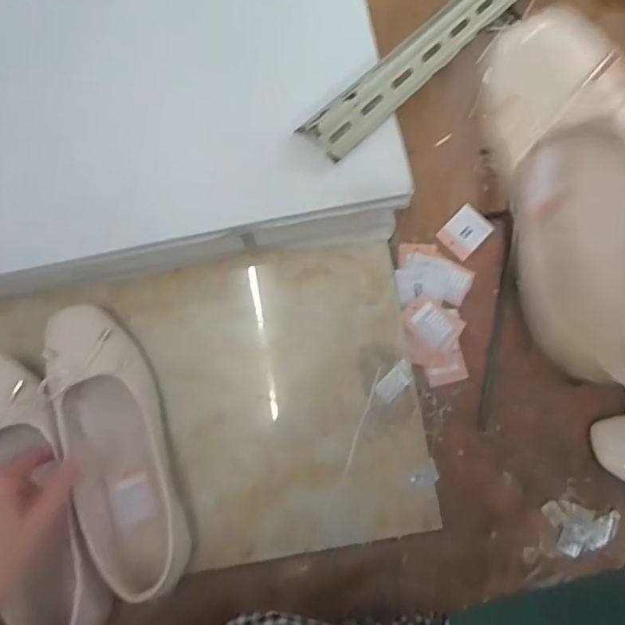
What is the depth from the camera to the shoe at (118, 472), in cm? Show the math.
Opposite edges: (81, 304), (150, 600)
Real size across the line of sight ≈ 26.2 cm
Size in the image = sqrt((150 - 81)^2 + (600 - 304)^2) = 304 px
Focal length ≈ 520 px
Depth = focal length * real size / size in the image = 520 * 26.2 / 304 = 44.8 cm
